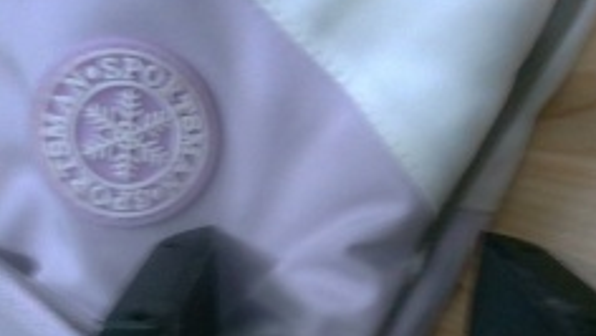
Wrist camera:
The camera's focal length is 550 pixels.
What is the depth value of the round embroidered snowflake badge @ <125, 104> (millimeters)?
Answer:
Roughly 99 mm.
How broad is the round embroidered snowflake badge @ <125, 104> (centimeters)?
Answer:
Roughly 3.3 cm.
